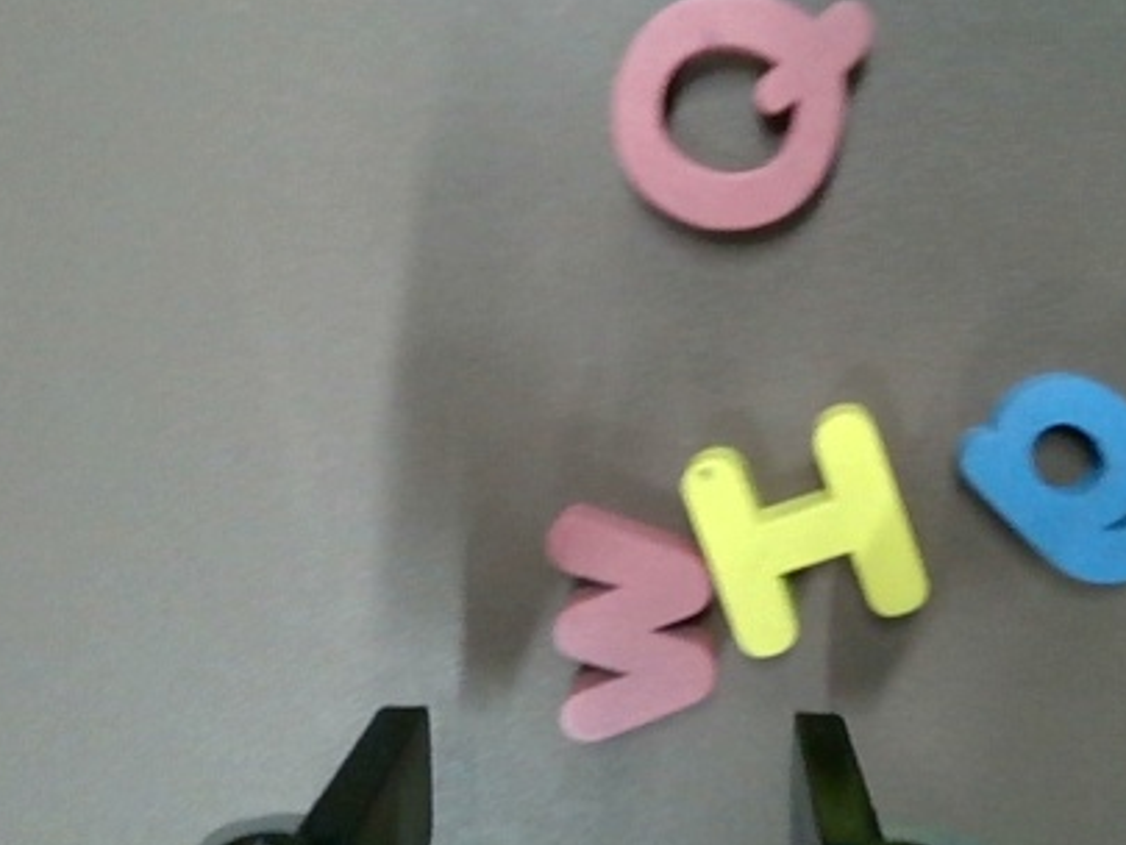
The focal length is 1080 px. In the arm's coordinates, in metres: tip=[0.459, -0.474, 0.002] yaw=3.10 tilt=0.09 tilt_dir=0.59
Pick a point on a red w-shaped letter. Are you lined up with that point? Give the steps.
Red w-shaped letter: pixel (651, 671)
Where the gripper would land: (617, 762)
Gap right in the picture ~ 0.007 m
Gap up in the picture ~ 0.018 m
Picture right, in the arm's axes = (cos(yaw), sin(yaw)) = (cos(3.10), sin(3.10)) = (-0.999, 0.042)
Picture up, in the arm's axes = (-sin(yaw), cos(yaw)) = (-0.042, -0.999)
Move = gap right * picture right + gap up * picture up = 0.007 * (-0.999, 0.042) + 0.018 * (-0.042, -0.999) = (-0.008, -0.018) m
New position = tip + move = (0.459, -0.474) + (-0.008, -0.018) = (0.451, -0.492) m
Distance to move = sqrt((-0.008)**2 + (-0.018)**2) = 0.01970 m
Lined up (within 0.02 m)? 0.01970 < 0.02, so yes
